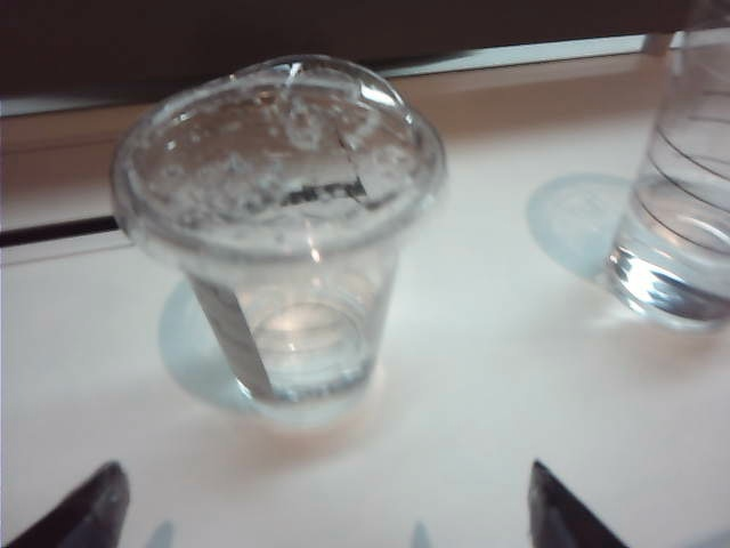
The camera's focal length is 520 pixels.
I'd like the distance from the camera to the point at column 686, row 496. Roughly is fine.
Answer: 194 millimetres.
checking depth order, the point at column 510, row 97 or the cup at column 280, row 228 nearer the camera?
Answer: The nearer one is the cup at column 280, row 228.
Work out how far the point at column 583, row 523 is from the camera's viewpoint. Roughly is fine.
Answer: The point at column 583, row 523 sits about 80 millimetres away.
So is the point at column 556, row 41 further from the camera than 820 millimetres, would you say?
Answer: no
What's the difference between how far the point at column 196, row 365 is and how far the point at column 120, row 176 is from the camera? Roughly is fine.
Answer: 85 millimetres, approximately.
